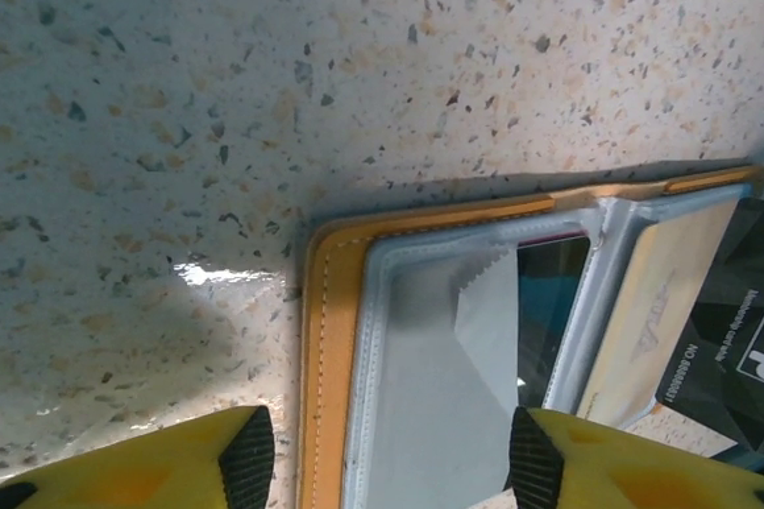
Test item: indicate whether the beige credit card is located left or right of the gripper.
right
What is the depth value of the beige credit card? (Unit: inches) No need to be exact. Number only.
6
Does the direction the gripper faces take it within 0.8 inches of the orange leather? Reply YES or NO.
NO
